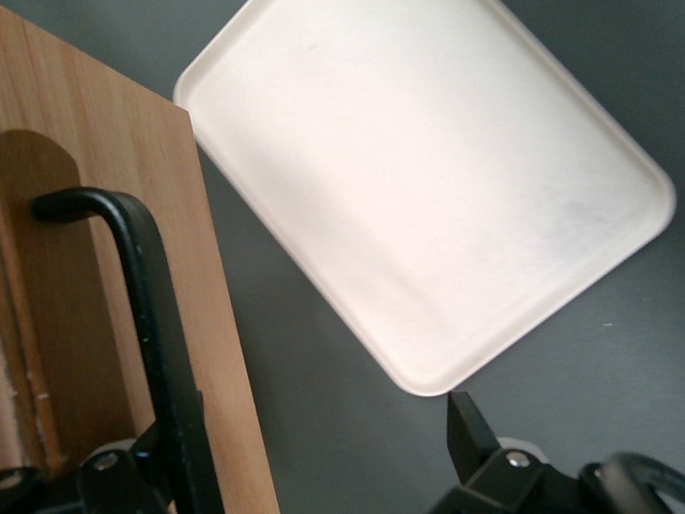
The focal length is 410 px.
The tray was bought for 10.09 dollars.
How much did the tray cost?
The tray cost 10.09 dollars.
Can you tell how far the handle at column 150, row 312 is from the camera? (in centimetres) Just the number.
11.2
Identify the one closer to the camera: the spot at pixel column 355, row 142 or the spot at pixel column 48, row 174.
spot at pixel column 48, row 174
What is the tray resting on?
A plain dark grey surface
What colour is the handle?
Black
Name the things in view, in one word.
Tray, handle, gripper
